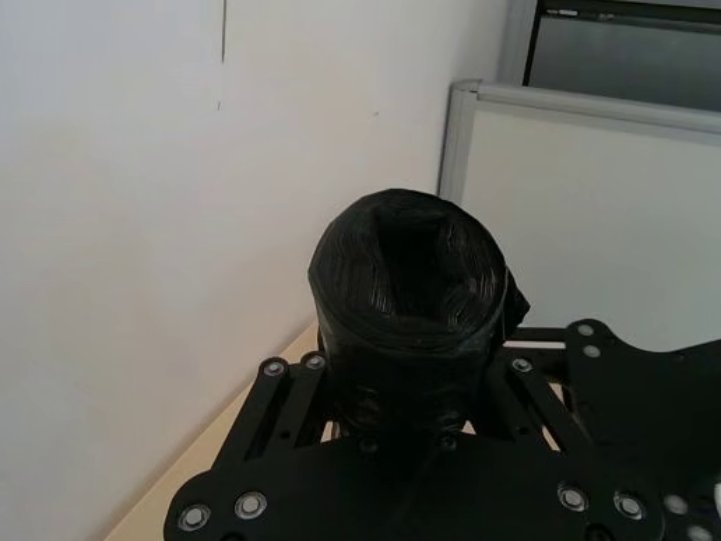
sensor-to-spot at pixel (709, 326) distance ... 0.685 m
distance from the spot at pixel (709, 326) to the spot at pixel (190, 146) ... 0.680 m
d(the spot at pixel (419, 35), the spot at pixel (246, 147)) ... 0.302 m
